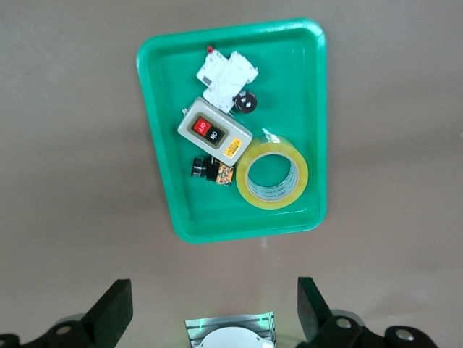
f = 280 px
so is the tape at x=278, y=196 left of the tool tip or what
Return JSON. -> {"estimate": false}
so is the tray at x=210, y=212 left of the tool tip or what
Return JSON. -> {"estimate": true}
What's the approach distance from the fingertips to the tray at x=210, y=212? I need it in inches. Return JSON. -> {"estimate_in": 13}
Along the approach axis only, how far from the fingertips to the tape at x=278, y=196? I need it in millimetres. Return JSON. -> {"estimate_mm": 289}
